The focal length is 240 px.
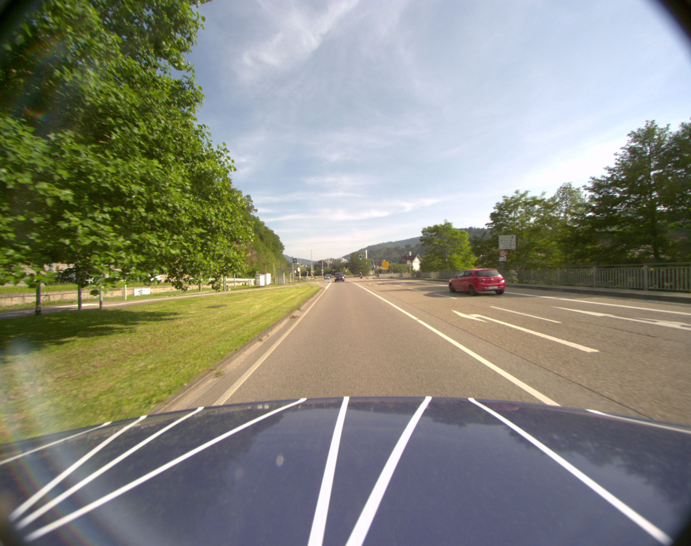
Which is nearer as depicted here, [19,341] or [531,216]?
[19,341]

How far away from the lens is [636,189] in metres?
17.2

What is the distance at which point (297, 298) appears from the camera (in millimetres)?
16155

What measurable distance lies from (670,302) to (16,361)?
745 inches

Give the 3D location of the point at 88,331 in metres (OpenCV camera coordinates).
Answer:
(-8.87, 1.91, 8.35)

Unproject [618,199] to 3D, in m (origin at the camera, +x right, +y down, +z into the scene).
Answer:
(20.93, -5.86, 18.66)

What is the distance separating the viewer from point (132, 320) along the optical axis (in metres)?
10.2

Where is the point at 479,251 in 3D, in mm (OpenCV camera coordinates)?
(15722, -2840, 28768)

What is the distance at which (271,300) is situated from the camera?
1598 cm

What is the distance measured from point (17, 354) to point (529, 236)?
3646 centimetres

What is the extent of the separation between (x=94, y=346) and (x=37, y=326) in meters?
5.21

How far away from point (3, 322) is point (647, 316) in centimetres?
2158

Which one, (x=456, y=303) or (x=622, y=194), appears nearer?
(x=456, y=303)

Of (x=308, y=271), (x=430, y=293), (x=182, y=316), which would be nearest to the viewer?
(x=182, y=316)

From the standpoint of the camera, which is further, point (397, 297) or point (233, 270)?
point (397, 297)

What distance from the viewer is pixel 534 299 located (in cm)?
1171

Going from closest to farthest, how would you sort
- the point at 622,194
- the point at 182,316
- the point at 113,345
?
the point at 113,345 < the point at 182,316 < the point at 622,194

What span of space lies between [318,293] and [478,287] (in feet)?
41.2

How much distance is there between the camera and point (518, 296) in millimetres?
11802

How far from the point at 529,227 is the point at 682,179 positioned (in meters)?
12.8

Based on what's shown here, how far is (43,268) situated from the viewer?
168 inches

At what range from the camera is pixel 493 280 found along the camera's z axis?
37.6 feet

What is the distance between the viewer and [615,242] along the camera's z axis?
671 inches
